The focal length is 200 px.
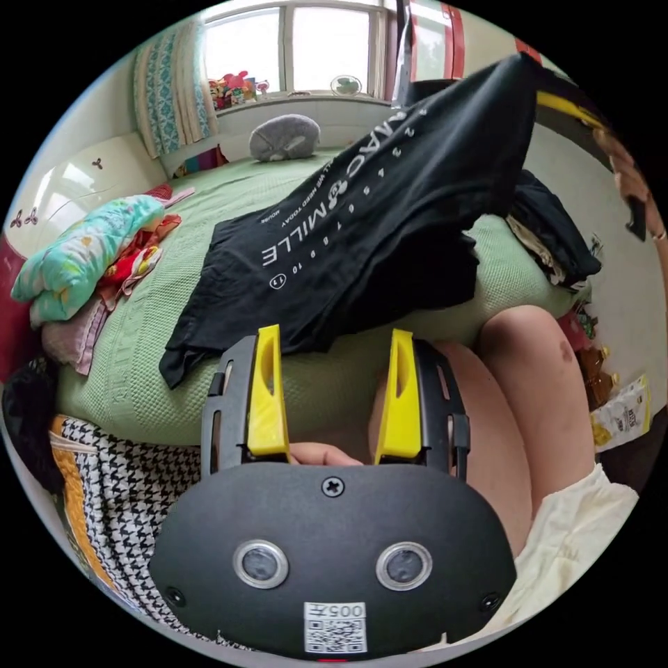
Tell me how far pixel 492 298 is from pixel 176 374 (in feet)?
1.99

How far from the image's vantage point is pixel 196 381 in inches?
9.91

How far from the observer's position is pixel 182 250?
401mm

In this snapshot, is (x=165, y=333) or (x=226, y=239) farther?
(x=226, y=239)

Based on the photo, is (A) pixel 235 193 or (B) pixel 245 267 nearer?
(B) pixel 245 267

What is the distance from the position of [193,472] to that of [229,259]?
0.62 m

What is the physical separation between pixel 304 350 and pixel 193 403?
0.20 meters

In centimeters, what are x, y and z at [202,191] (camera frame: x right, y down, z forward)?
(-70.1, -76.9, 70.1)

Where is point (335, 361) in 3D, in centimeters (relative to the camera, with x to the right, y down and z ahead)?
(-0.1, 3.4, 28.2)

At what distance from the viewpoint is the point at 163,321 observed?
11.62 inches

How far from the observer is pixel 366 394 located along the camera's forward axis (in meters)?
0.29

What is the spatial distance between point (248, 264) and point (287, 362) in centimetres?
21.0

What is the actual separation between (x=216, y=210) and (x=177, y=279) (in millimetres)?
378

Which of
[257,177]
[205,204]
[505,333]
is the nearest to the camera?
[505,333]

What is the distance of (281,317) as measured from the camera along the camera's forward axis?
29.6 centimetres

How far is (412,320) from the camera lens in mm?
302

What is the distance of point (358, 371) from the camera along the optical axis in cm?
28.6

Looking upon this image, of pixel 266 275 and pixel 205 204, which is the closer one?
pixel 266 275

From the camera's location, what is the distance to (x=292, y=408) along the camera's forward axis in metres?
0.28

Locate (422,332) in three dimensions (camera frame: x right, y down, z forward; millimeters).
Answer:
(144, -9, 304)

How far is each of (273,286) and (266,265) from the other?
56mm

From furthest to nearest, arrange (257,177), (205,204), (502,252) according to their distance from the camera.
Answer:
(257,177), (205,204), (502,252)

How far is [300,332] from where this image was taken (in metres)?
0.27
